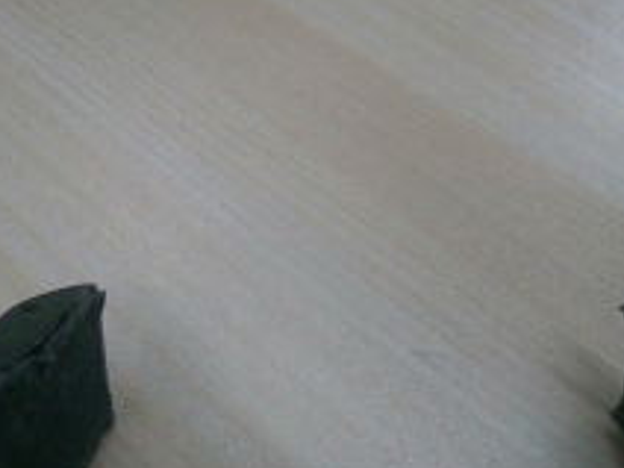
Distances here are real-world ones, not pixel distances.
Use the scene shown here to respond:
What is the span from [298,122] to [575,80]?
0.061 metres

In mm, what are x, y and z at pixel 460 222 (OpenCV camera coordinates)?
(28, -2, 121)

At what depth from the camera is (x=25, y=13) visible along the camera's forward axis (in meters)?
0.150

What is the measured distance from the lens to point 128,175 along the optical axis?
126 millimetres

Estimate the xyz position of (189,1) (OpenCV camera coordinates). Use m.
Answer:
(-0.029, -0.054, 0.153)

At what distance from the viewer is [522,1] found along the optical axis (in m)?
0.154

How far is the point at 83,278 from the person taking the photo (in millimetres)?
114

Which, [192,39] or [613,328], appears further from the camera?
[192,39]

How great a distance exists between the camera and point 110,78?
0.140 m

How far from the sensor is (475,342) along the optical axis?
0.108 m

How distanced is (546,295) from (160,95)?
8.7 centimetres

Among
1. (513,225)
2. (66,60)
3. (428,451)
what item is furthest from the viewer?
(66,60)

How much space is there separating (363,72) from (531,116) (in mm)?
36

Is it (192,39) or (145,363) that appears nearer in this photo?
(145,363)

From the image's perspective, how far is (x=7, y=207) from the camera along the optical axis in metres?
0.122

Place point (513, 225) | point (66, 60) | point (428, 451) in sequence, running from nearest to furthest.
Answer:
1. point (428, 451)
2. point (513, 225)
3. point (66, 60)

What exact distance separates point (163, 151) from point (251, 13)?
0.044m

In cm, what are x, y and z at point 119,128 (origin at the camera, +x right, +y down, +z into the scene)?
(-4.0, -2.2, 13.2)

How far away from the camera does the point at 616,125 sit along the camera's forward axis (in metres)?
0.134

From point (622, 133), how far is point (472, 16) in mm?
44

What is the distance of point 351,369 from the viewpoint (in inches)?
4.15

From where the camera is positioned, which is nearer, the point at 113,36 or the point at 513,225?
the point at 513,225

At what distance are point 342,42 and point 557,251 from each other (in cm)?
6.6
